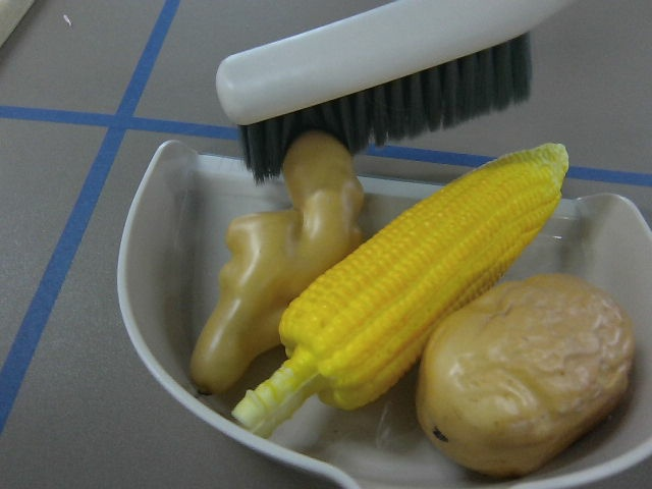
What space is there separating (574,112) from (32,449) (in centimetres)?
35.0

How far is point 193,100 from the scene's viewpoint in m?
0.291

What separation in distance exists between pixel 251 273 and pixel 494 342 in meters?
0.091

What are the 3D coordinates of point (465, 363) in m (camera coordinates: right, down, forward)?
(0.045, 0.038, 0.154)

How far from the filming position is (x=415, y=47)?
6.68 inches

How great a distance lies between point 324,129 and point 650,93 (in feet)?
0.873

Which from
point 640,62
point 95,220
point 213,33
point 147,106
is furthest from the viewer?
point 640,62

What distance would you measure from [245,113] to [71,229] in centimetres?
12.1

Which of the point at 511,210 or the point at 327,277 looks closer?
the point at 327,277

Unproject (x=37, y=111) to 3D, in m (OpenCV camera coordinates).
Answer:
(-0.169, -0.079, 0.275)

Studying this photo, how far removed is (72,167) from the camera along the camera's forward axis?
256 mm

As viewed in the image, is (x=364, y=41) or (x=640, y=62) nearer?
(x=364, y=41)

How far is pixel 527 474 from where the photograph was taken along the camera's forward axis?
162mm

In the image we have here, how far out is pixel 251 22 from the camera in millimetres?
338

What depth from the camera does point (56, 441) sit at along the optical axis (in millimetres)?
183

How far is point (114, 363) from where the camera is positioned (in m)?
0.201

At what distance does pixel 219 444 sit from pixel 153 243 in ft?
0.302

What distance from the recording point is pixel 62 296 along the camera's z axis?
0.215 metres

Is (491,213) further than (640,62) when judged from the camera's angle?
No

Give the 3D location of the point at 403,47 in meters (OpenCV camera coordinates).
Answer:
(0.028, -0.071, 0.169)

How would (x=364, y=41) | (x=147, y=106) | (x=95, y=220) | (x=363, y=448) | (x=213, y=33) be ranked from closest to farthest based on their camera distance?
(x=364, y=41) < (x=363, y=448) < (x=95, y=220) < (x=147, y=106) < (x=213, y=33)

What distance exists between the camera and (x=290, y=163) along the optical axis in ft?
0.669

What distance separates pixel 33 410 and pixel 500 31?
23.3 centimetres
